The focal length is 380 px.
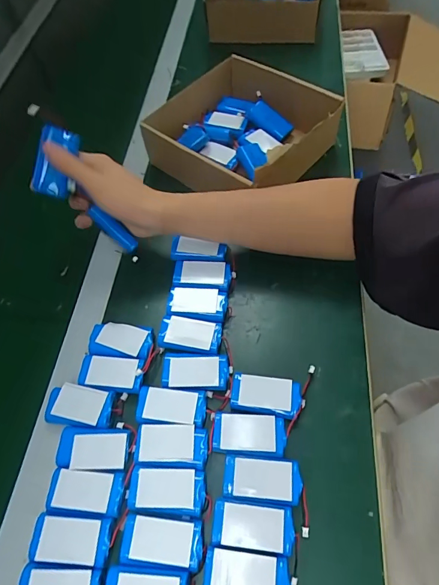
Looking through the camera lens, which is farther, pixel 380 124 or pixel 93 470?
pixel 380 124

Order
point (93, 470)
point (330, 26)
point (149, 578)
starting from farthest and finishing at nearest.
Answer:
point (330, 26) → point (93, 470) → point (149, 578)

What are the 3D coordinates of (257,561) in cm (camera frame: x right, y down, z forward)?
(3.1, 21.8, 30.9)

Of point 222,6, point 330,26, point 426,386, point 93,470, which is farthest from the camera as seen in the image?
point 330,26

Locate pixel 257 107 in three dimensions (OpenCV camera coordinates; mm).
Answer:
(56, -271, 559)

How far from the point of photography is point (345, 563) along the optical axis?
1.037 feet

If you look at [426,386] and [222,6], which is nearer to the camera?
[426,386]

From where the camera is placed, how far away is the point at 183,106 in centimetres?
56.5

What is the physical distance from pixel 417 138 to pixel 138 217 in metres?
1.425

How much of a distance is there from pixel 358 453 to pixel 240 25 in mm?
715

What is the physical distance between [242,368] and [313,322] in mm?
101

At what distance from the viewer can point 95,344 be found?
414mm

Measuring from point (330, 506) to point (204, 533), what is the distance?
11.3 centimetres

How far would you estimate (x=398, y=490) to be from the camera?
368 mm

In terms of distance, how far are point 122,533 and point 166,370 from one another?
0.148m

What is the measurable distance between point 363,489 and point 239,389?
0.463 feet

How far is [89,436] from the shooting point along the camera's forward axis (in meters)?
0.365

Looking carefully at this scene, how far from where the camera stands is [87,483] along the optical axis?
0.345m

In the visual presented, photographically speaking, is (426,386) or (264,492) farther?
(426,386)

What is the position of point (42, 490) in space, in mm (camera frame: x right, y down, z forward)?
(-165, 185, 356)

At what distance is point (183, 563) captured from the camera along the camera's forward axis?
1.022 feet

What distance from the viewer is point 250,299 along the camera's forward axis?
0.452m

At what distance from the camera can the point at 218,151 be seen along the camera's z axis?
1.841 feet
